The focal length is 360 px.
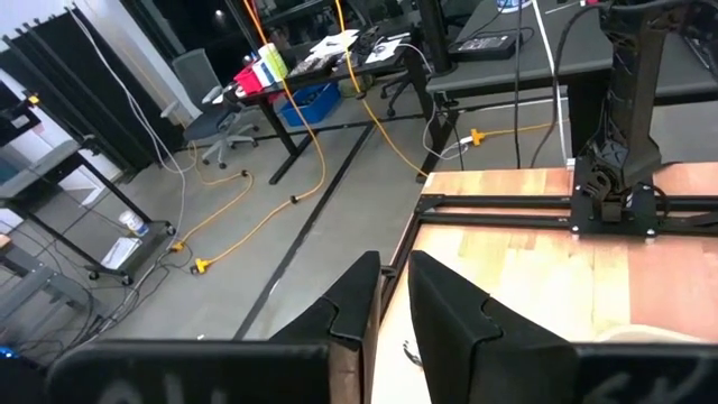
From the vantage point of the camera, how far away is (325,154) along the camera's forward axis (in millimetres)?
3428

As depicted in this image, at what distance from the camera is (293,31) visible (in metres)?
4.416

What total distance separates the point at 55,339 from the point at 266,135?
2757mm

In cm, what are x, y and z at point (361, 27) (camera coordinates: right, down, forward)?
(-0.3, -131.0, 266.4)

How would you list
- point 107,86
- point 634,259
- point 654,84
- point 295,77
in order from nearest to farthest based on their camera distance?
1. point 654,84
2. point 634,259
3. point 295,77
4. point 107,86

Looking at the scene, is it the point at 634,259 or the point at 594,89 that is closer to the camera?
the point at 634,259

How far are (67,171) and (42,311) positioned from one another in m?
1.160

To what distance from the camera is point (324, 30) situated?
14.120 ft

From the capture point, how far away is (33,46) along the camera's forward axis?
3862mm

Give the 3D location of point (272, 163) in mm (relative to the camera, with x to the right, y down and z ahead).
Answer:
(-933, -434, 3759)

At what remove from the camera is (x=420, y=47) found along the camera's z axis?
2.084 metres

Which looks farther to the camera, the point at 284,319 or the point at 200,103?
the point at 200,103

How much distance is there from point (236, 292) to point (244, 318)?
271 millimetres

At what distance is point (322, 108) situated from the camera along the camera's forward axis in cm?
411.1

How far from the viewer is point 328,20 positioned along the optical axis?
4216mm

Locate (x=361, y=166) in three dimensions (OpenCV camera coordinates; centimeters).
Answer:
(-0.4, -31.9, 300.6)

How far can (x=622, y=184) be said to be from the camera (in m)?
0.543

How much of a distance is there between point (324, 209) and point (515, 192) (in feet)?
6.698

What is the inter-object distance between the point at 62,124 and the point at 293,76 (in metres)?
3.405

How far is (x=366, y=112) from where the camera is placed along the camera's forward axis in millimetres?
3741

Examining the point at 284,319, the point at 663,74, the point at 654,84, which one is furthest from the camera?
the point at 284,319

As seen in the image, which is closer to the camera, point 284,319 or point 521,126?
point 284,319

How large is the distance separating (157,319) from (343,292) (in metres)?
2.980
